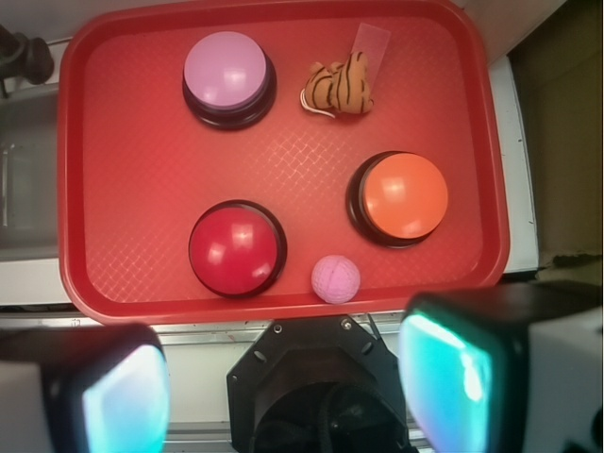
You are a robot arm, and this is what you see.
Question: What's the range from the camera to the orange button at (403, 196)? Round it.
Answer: Roughly 26 centimetres from the viewpoint.

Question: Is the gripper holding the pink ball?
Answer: No, the pink ball is resting on the tray.

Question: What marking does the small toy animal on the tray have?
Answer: Dark stripes

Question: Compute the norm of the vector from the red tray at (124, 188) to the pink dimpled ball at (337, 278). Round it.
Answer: About 21 centimetres.

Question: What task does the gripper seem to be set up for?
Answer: Picking up or pressing objects on a tray

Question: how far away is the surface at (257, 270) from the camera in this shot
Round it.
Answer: It's about 25 centimetres away.

